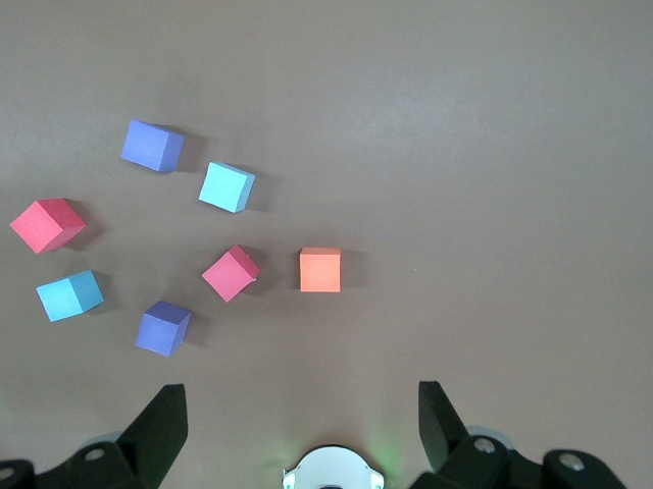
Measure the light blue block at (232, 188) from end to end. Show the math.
True size ≈ 6.7 cm
Edges: (205, 179), (248, 194)
Apparent size = √((248 - 205)² + (194 - 179)²) = 46 px
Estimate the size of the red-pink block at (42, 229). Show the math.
True size ≈ 8.4 cm
Edges: (28, 243), (69, 205)
Apparent size = √((69 - 28)² + (243 - 205)²) = 56 px
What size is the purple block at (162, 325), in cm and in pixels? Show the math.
True size ≈ 8.3 cm
Edges: (154, 352), (170, 304)
Apparent size = √((170 - 154)² + (352 - 304)²) = 51 px
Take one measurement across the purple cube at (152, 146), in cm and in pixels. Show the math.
True size ≈ 6.0 cm
Edges: (147, 166), (158, 127)
Apparent size = √((158 - 147)² + (166 - 127)²) = 41 px
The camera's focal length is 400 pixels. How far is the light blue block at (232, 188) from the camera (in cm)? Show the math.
Distance = focal length × true size / apparent size = 400 × 6.7 / 46 = 58.3 cm
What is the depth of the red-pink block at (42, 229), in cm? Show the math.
Distance = focal length × true size / apparent size = 400 × 8.4 / 56 = 60.0 cm
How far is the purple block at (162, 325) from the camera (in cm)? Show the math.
Distance = focal length × true size / apparent size = 400 × 8.3 / 51 = 65.1 cm
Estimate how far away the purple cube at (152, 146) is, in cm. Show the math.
Distance = focal length × true size / apparent size = 400 × 6.0 / 41 = 58.5 cm
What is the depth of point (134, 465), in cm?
11.1
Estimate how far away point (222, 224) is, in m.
0.660
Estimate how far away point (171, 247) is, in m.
0.670
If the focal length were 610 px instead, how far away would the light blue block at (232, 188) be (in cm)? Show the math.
Distance = focal length × true size / apparent size = 610 × 6.7 / 46 = 88.8 cm
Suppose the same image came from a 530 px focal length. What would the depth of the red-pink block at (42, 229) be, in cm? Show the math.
Distance = focal length × true size / apparent size = 530 × 8.4 / 56 = 79.5 cm
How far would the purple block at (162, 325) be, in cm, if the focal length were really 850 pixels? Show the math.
Distance = focal length × true size / apparent size = 850 × 8.3 / 51 = 138.3 cm
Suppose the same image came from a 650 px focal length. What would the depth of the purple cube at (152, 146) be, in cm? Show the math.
Distance = focal length × true size / apparent size = 650 × 6.0 / 41 = 95.1 cm
